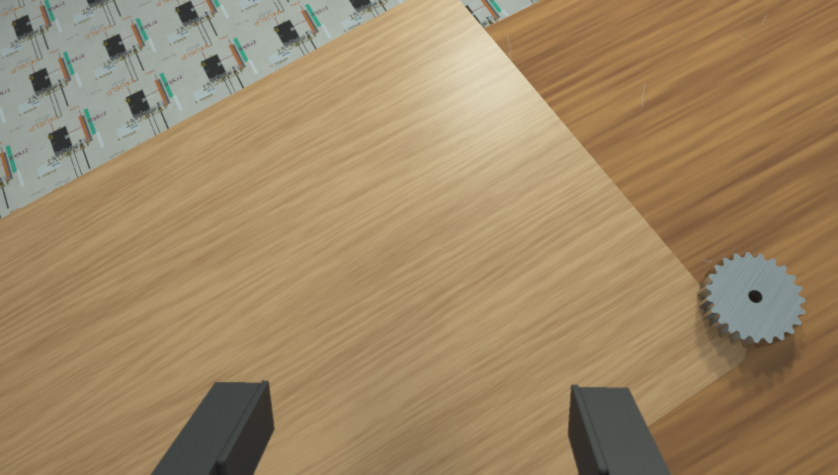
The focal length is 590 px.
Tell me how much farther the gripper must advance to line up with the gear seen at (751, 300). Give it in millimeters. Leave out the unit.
127
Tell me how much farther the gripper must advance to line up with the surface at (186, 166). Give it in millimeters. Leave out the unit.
182
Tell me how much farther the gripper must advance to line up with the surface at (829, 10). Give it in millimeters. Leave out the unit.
232
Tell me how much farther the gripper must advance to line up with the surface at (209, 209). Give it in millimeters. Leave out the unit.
165
